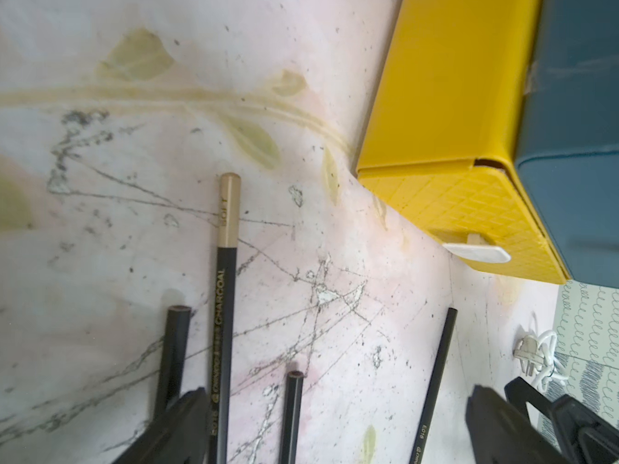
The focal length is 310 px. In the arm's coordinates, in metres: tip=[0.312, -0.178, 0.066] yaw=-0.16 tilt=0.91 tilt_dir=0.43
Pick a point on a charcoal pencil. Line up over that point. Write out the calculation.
Charcoal pencil: at (223, 308)
Where the gripper would land: (251, 360)
Gap right in the image ≈ -0.015 m
Gap up in the image ≈ 0.024 m
Image right, in the arm's axes = (cos(yaw), sin(yaw)) = (cos(-0.16), sin(-0.16)) = (0.987, -0.159)
Image up, in the arm's axes = (-sin(yaw), cos(yaw)) = (0.159, 0.987)
Move = gap right * image right + gap up * image up = -0.015 * (0.987, -0.159) + 0.024 * (0.159, 0.987) = (-0.011, 0.026) m
Goal = tip + move = (0.312, -0.178) + (-0.011, 0.026) = (0.301, -0.152) m
Distance to move = sqrt((-0.011)^2 + 0.026^2) = 0.028 m
Lined up to begin with (within 0.02 m)? 0.028 >= 0.02, so no
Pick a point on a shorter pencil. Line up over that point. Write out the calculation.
Shorter pencil: at (292, 432)
Where the gripper would land: (251, 360)
Gap right in the image ≈ 0.019 m
Gap up in the image ≈ -0.036 m
Image right, in the arm's axes = (cos(yaw), sin(yaw)) = (cos(-0.16), sin(-0.16)) = (0.987, -0.159)
Image up, in the arm's axes = (-sin(yaw), cos(yaw)) = (0.159, 0.987)
Move = gap right * image right + gap up * image up = 0.019 * (0.987, -0.159) + (-0.036) * (0.159, 0.987) = (0.013, -0.039) m
Goal = tip + move = (0.312, -0.178) + (0.013, -0.039) = (0.325, -0.217) m
Distance to move = sqrt(0.013^2 + (-0.039)^2) = 0.041 m
Lined up to begin with (within 0.02 m)? 0.041 >= 0.02, so no
